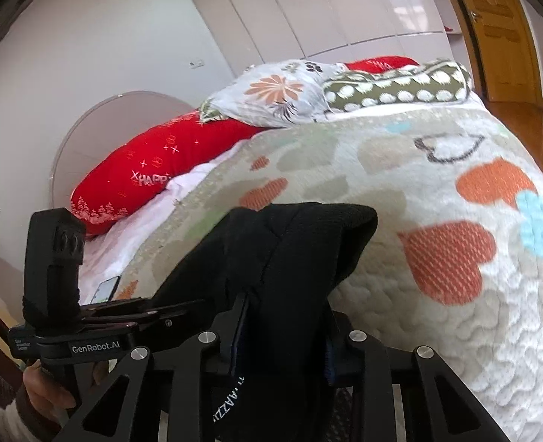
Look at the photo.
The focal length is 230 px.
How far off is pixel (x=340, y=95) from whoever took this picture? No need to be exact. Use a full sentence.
Pixel (x=340, y=95) is at a depth of 0.53 m.

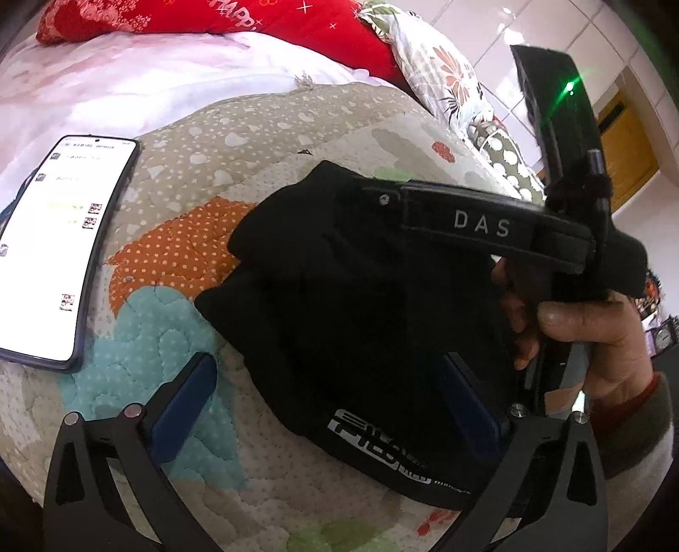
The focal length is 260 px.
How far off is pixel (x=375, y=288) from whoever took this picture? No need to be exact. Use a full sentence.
Pixel (x=375, y=288) is at a depth of 0.12 m.

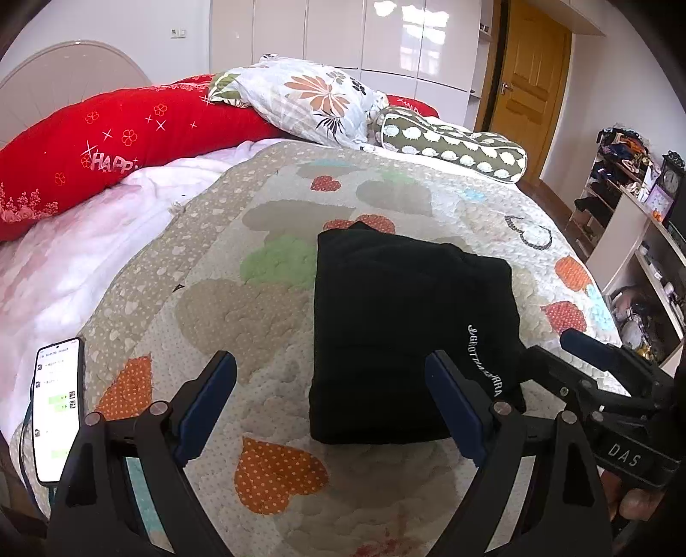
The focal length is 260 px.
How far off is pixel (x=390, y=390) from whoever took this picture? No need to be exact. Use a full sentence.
Pixel (x=390, y=390) is at a depth of 0.14 m.

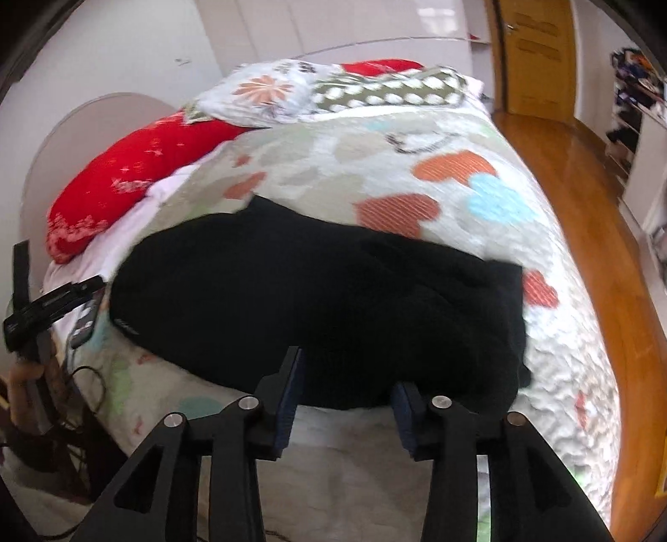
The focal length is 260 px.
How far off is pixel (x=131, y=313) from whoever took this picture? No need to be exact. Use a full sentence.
Pixel (x=131, y=313) is at a depth of 0.26 m.

